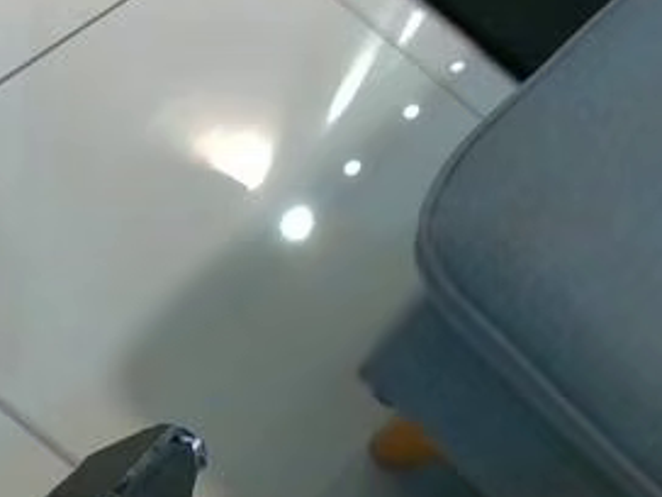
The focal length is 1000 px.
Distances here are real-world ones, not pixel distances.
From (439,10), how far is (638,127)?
0.625 metres

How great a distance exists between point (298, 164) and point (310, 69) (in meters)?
0.125

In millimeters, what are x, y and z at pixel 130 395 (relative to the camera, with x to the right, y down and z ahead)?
(-162, 120, 816)

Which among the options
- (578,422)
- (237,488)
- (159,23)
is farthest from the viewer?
(159,23)

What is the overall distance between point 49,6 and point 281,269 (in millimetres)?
329

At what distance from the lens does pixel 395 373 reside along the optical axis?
2.259 ft

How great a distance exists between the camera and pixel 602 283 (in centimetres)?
53.2

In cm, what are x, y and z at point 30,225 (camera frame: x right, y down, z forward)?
(-25.1, -1.7, 86.8)

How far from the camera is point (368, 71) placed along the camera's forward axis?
3.576 ft

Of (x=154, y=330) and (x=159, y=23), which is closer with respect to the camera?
(x=154, y=330)

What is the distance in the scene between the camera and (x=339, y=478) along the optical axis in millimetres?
835

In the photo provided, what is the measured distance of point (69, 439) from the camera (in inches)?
30.87

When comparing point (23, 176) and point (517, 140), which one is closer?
point (517, 140)

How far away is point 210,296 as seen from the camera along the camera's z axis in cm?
88.7

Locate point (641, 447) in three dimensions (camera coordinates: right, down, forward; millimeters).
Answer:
(162, 103, 506)

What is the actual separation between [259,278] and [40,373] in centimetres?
20.8

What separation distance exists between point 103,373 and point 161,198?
0.590ft

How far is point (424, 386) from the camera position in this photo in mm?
651

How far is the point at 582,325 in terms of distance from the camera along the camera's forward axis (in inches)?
20.69

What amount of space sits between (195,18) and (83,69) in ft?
0.449

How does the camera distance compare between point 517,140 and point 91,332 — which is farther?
point 91,332

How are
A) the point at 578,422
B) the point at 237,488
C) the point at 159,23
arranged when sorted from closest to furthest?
the point at 578,422, the point at 237,488, the point at 159,23

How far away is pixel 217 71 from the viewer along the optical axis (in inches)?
40.01
